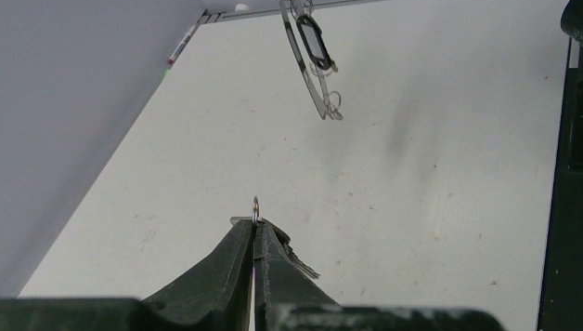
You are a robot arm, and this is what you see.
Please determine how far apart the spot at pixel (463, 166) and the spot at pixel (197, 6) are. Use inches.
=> The distance from the spot at pixel (463, 166) to the spot at pixel (197, 6) is 30.0 inches.
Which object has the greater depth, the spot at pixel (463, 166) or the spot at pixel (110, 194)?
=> As for the spot at pixel (463, 166) and the spot at pixel (110, 194), the farther away is the spot at pixel (110, 194).
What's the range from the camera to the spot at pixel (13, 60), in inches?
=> From where the picture was taken, the spot at pixel (13, 60) is about 24.5 inches away.
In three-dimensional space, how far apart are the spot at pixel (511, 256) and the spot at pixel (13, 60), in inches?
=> The vector from the spot at pixel (511, 256) to the spot at pixel (13, 60) has a length of 29.3 inches.
